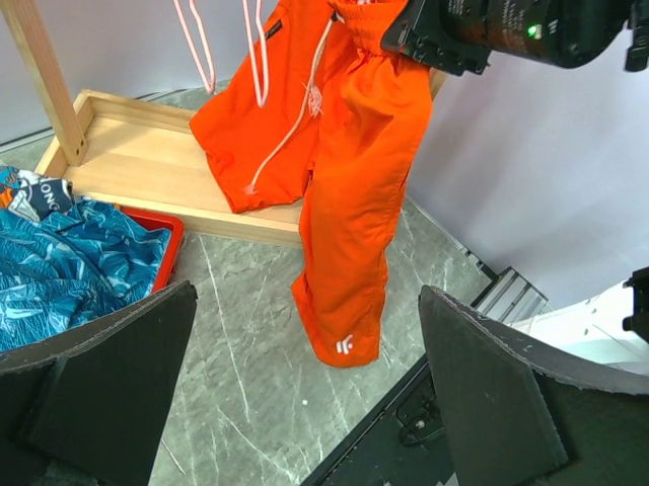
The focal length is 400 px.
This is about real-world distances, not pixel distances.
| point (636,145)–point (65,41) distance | 86.7 centimeters |
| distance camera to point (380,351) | 63.3 centimeters |
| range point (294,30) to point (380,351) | 51.6 centimeters |
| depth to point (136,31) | 70.5 centimeters |
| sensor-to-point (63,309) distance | 44.9 centimeters |
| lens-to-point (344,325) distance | 56.3 centimeters |
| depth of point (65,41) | 63.5 centimeters |
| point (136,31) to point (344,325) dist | 63.3 centimeters |
